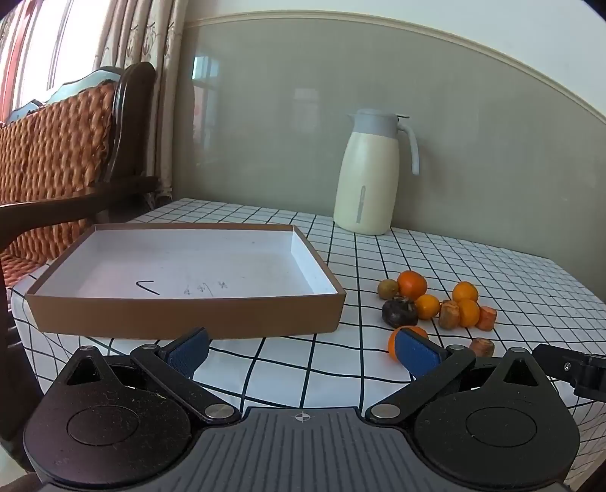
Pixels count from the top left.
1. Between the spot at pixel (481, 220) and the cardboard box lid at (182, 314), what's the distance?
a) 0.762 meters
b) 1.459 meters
a
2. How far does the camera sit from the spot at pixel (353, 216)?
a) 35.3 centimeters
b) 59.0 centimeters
b
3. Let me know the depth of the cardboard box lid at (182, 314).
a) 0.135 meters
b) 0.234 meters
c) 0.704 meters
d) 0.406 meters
b
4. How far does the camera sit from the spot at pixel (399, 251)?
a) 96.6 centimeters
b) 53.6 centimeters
b
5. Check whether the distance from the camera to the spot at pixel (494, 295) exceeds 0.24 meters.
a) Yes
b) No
a
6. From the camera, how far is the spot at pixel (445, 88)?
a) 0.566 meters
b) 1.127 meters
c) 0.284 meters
a
